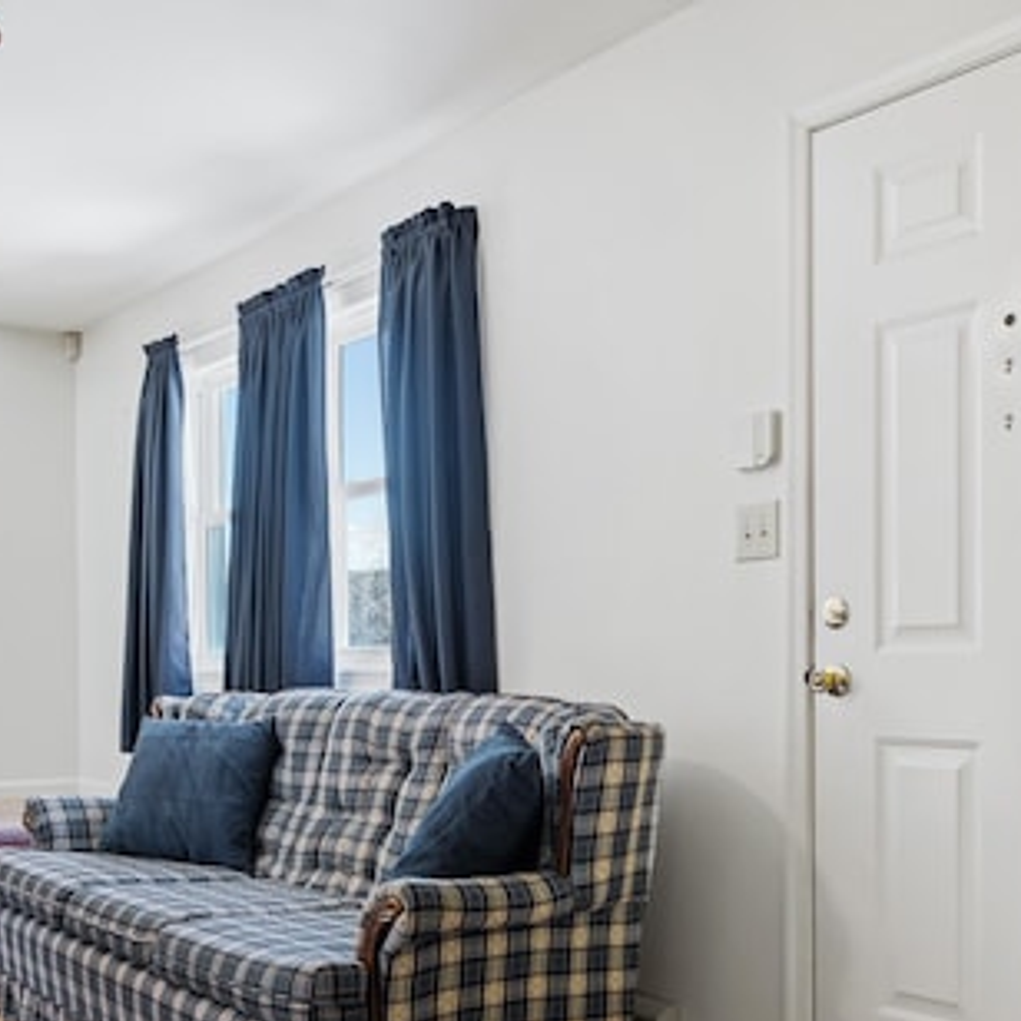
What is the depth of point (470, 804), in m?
2.721
